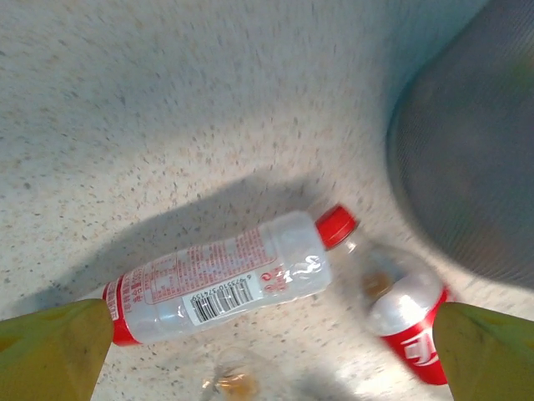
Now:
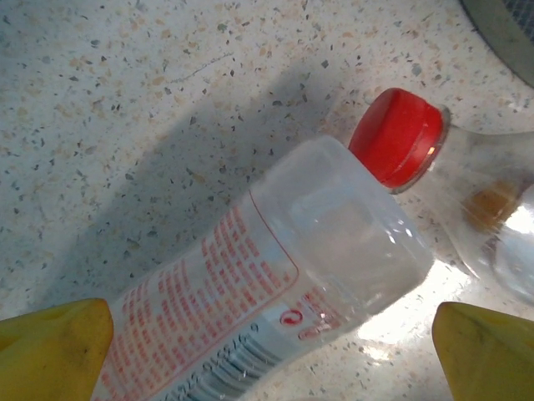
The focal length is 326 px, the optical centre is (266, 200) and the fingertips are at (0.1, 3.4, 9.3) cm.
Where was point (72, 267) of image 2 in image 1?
[146, 230]
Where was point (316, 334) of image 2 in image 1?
[273, 289]
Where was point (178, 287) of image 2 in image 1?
[220, 250]
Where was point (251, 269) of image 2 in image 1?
[257, 251]
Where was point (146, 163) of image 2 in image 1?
[210, 192]
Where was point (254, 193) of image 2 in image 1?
[267, 224]
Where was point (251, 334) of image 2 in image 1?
[246, 279]
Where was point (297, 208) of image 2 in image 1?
[285, 235]
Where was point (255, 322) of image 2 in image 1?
[250, 274]
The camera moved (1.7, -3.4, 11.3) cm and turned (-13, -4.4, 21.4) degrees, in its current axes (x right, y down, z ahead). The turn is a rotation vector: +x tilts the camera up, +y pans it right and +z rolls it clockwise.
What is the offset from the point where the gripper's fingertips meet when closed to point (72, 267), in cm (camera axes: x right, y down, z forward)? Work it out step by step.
In image 1: (146, 230)
Lens distortion: small
Corrected for the turn = (146, 230) rotated by (13, 4.4, -21.4) degrees = (179, 194)
Disparity in x = 179 - 72 = 107 px
Pixels from centre = 179 - 266 = -87 px
Depth = (focal length * move right - pixels from centre * move ahead) / disparity = (326 * 1.7 - (-87) * 11.3) / 107 = (554.2 - (-983.1)) / 107 = 1537.3 / 107 = 14.4 cm
Right of the camera = (x - centre x) * depth / focal length = (72 - 266) * 14.4 / 326 = -8.6 cm
Down from the camera = (y - centre y) * depth / focal length = (267 - 200) * 14.4 / 326 = 3.0 cm
From the fingertips = (right, down, depth) - fingertips = (-8.6, 3.0, 14.4) - (0.1, 3.4, 9.3) = (-8.7, -0.4, 5.1) cm
Would the fingertips close on that exact spot? no
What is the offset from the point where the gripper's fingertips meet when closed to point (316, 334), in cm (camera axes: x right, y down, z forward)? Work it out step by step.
In image 1: (273, 289)
Lens distortion: small
Corrected for the turn = (273, 289) rotated by (13, 4.4, -21.4) degrees = (315, 202)
Disparity in y = 202 - 334 = -132 px
Pixels from centre = 202 - 200 = 2 px
Depth = (focal length * move down - pixels from centre * move ahead) / disparity = (326 * (-3.4) - 2 * 11.3) / (-132) = (-1108.4 - 22.6) / (-132) = -1131 / (-132) = 8.6 cm
Right of the camera = (x - centre x) * depth / focal length = (316 - 266) * 8.6 / 326 = 1.3 cm
Down from the camera = (y - centre y) * depth / focal length = (334 - 200) * 8.6 / 326 = 3.5 cm
From the fingertips = (right, down, depth) - fingertips = (1.3, 3.5, 8.6) - (0.1, 3.4, 9.3) = (1.2, 0.1, -0.7) cm
Would the fingertips close on that exact spot? yes
